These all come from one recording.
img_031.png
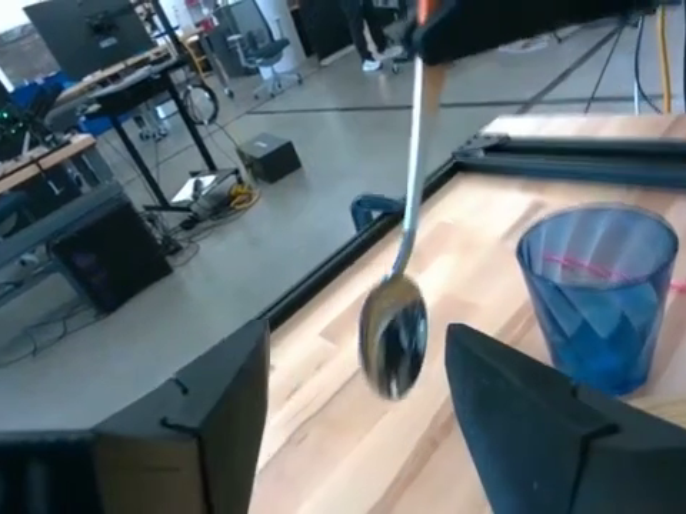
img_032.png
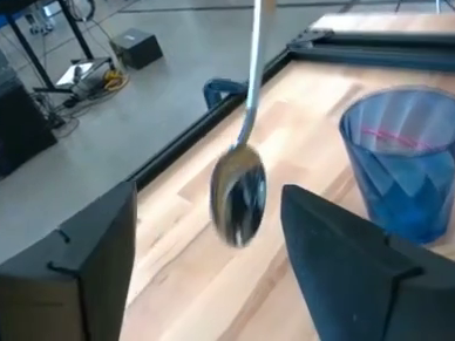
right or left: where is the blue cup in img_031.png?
Right
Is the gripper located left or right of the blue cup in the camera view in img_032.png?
Left
